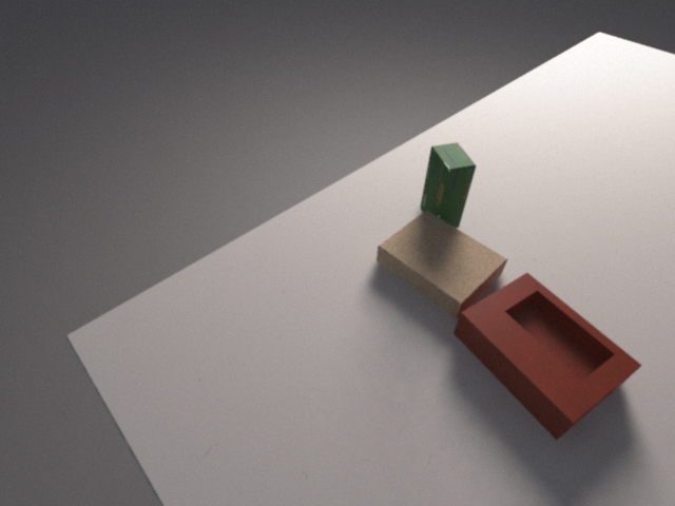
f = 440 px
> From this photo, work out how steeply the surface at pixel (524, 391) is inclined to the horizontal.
approx. 90 degrees
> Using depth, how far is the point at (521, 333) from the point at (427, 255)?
approx. 11.3cm
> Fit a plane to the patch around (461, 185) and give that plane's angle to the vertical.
approx. 0 degrees
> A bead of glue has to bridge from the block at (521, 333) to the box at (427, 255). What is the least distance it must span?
approx. 1.0cm
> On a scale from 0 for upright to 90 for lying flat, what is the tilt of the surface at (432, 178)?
approx. 0 degrees
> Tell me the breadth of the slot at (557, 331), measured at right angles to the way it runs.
approx. 4.2cm
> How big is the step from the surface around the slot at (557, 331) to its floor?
approx. 1.4cm
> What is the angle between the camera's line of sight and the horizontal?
approx. 47 degrees
